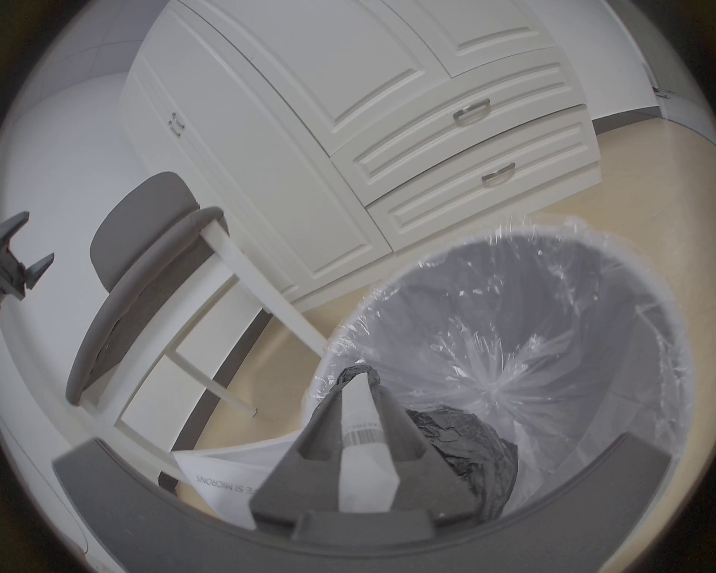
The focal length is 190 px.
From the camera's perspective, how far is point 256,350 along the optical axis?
99.2 cm

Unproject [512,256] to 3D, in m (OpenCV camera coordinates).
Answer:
(0.129, -0.025, 0.135)

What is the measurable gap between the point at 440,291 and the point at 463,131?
0.490 m

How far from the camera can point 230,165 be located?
555 mm

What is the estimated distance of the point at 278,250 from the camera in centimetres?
75.7

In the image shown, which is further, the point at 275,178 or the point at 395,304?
the point at 275,178

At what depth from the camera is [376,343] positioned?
6.58 inches

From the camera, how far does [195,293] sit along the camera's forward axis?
0.190 metres

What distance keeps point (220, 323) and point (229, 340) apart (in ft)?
0.358

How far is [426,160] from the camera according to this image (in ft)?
1.469

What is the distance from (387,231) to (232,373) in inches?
42.85

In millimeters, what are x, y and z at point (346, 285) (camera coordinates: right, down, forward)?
(-47, -5, 804)

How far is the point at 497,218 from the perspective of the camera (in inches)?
19.86

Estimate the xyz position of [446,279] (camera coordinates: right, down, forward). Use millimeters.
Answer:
(81, -6, 168)

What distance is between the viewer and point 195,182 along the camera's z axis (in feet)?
2.010

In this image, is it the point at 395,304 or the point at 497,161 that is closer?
the point at 395,304

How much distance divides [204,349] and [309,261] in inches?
30.74

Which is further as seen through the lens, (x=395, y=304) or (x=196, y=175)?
(x=196, y=175)

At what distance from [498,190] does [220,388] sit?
1040 mm

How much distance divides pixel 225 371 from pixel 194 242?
1.024 metres

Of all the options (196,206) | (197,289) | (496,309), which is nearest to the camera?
(496,309)

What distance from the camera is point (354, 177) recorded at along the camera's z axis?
0.522 meters

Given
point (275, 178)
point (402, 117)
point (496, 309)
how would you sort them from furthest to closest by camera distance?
1. point (275, 178)
2. point (402, 117)
3. point (496, 309)
